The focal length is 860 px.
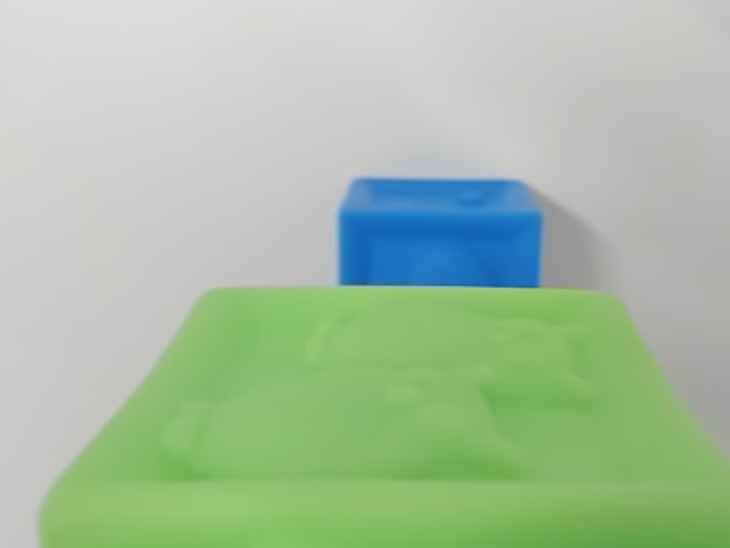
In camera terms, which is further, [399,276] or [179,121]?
[179,121]

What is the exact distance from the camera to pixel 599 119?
0.264 meters

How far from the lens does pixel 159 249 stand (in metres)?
0.280

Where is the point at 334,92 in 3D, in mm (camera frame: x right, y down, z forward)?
(-9, -55, 266)

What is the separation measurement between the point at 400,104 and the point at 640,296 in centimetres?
10.0

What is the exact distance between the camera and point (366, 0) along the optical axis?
10.17 inches

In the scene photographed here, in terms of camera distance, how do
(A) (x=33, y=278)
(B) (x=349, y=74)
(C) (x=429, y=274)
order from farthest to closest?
1. (A) (x=33, y=278)
2. (B) (x=349, y=74)
3. (C) (x=429, y=274)

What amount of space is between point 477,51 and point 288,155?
6.6cm

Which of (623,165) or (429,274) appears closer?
(429,274)

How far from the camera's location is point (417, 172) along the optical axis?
0.271 m

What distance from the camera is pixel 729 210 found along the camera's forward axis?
26.9 cm

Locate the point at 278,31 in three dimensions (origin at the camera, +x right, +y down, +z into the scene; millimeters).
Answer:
(-26, -72, 262)

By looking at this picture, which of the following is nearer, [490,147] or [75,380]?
[490,147]

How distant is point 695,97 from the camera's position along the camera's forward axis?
261mm

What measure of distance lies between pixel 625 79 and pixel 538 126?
0.097ft

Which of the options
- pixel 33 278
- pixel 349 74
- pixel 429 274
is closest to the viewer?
pixel 429 274

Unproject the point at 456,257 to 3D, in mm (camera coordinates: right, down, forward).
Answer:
(24, -4, 227)

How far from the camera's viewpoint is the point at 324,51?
26.3 cm

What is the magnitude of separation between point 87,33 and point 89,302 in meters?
0.084

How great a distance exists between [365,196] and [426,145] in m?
0.035

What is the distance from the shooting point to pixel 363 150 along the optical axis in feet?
0.885

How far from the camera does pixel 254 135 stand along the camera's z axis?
0.886 ft

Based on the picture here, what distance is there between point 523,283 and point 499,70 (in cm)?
7.3
